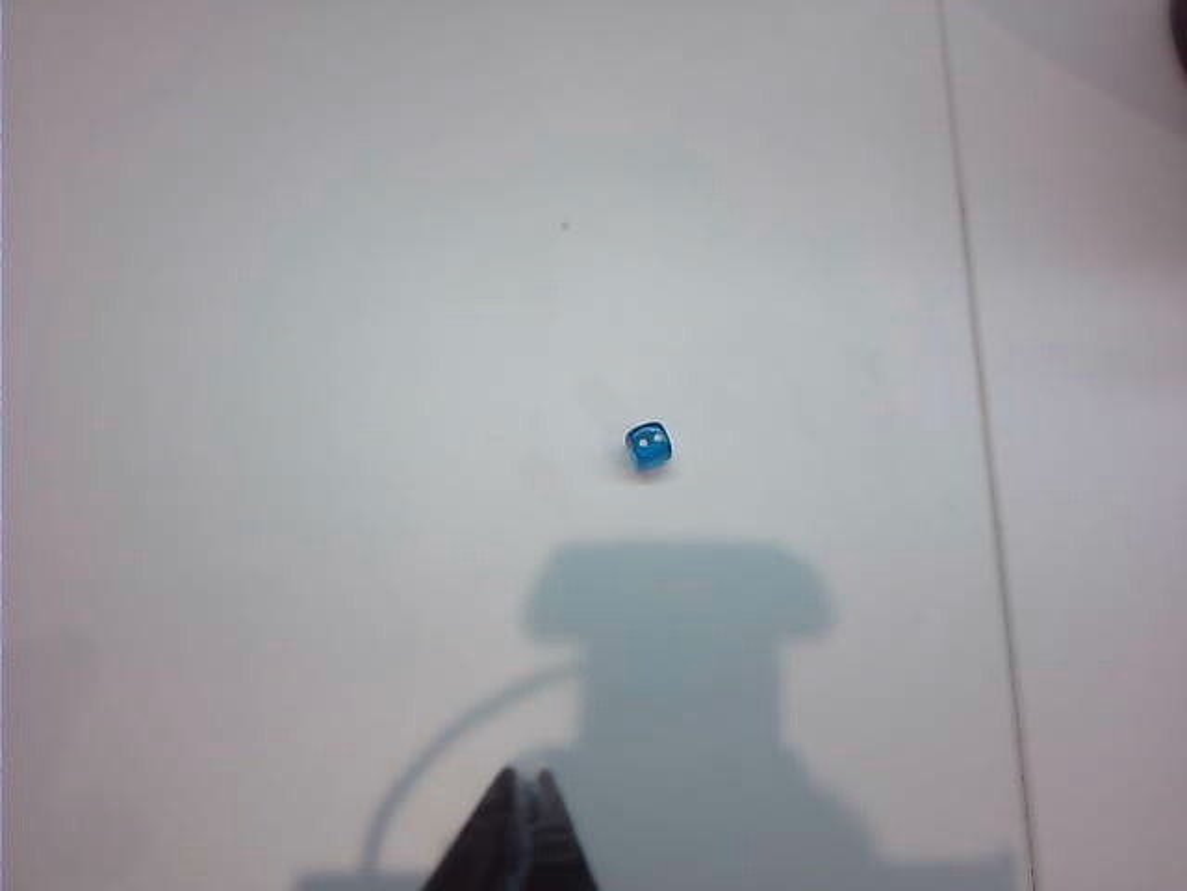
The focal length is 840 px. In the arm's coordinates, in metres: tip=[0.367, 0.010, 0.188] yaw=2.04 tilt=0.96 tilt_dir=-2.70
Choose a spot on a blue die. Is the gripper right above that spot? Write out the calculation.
Blue die: at (650, 444)
Where the gripper would land: (554, 795)
Gap right in the picture ≈ 0.024 m
Gap up in the picture ≈ 0.099 m
Picture right, in the arm's axes = (cos(yaw), sin(yaw)) = (cos(2.04), sin(2.04)) = (-0.452, 0.892)
Picture up, in the arm's axes = (-sin(yaw), cos(yaw)) = (-0.892, -0.452)
Move = gap right × picture right + gap up × picture up = 0.024 × (-0.452, 0.892) + 0.099 × (-0.892, -0.452) = (-0.099, -0.023) m
New position = tip + move = (0.367, 0.010) + (-0.099, -0.023) = (0.268, -0.013) m
Distance to move = √((-0.099)² + (-0.023)²) = 0.102 m
Lined up (within 0.02 m)? 0.102 ≥ 0.02, so no
